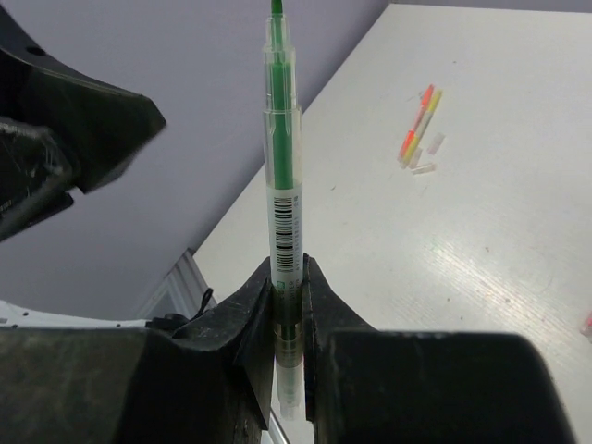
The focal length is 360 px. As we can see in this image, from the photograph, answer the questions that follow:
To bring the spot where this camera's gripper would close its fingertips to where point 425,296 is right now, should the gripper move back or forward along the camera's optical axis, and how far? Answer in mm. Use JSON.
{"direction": "forward", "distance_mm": 307}

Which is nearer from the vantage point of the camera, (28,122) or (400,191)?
(28,122)

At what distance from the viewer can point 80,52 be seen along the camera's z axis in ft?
1.85

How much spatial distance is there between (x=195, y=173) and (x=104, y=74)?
0.792ft

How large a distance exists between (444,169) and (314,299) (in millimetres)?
473

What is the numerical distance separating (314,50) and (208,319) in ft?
2.56

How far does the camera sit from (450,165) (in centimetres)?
51.2

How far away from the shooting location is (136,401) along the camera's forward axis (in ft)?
0.10

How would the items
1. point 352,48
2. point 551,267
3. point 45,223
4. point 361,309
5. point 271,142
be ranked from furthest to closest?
1. point 352,48
2. point 45,223
3. point 361,309
4. point 551,267
5. point 271,142

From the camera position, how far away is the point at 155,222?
0.77 meters

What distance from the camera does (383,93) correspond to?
0.66 m

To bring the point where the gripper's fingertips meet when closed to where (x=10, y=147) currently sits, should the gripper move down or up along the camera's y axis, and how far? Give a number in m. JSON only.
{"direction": "up", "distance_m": 0.041}

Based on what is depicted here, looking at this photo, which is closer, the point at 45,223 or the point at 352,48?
the point at 45,223

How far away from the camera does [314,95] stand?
2.681ft

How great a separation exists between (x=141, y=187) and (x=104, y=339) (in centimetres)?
74.9

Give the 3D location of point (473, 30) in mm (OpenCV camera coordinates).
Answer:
(279, -311, 591)

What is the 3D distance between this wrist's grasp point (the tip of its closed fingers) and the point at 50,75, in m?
0.13

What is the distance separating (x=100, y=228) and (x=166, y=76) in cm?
32.1

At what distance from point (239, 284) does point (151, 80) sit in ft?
1.30

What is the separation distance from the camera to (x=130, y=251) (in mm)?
767

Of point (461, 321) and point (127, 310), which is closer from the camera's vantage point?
point (461, 321)

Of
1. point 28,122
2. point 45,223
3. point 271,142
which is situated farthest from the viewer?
point 45,223

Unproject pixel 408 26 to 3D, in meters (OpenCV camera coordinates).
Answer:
(0.203, -0.375, 0.697)

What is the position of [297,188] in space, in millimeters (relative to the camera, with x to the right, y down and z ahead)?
(-2, -8, 96)

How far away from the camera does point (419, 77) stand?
0.62 meters

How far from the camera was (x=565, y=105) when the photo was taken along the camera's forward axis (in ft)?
1.47

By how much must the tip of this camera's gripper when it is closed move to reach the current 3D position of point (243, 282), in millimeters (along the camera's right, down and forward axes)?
(-105, 98, 529)
